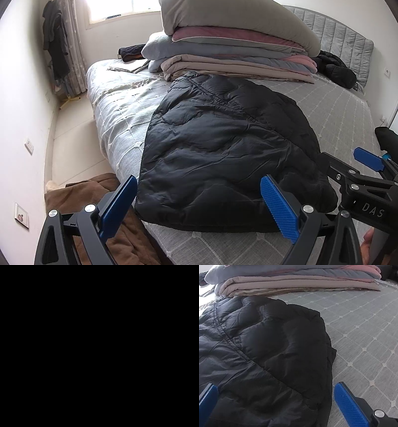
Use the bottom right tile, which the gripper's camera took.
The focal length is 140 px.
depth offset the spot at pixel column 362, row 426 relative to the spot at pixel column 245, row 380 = -108 mm
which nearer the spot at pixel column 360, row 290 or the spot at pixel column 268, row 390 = the spot at pixel column 268, row 390
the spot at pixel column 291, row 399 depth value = 179 mm
